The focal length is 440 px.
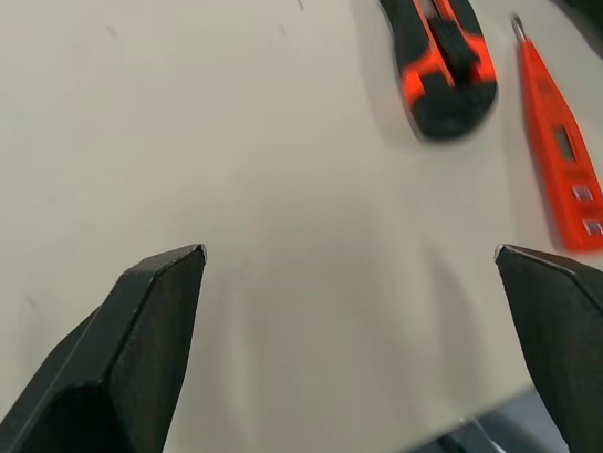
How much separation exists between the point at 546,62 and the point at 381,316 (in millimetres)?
132

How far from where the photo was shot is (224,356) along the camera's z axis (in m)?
0.142

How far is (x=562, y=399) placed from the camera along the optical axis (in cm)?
7.4

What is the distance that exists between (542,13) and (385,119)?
0.303ft

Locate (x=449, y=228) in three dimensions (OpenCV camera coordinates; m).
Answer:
(0.054, 0.001, 0.158)

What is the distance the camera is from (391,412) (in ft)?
0.447

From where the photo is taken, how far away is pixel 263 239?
156 millimetres

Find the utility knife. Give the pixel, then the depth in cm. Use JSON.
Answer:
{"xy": [434, 49], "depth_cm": 17.3}

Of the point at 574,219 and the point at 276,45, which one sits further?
the point at 276,45

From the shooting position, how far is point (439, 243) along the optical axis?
156 millimetres

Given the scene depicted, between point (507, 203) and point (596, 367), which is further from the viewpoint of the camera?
point (507, 203)

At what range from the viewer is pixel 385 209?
0.526 feet

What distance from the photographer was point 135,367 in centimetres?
6.5

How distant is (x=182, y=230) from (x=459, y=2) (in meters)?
0.147

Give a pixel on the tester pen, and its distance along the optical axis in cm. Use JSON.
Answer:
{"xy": [561, 154], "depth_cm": 16.1}

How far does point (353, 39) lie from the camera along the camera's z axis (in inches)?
7.39

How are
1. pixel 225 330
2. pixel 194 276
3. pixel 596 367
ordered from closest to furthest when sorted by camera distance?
pixel 596 367
pixel 194 276
pixel 225 330

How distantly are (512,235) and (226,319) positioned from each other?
107 millimetres

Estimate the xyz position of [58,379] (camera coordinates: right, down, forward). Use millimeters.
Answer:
(-33, 21, 60)
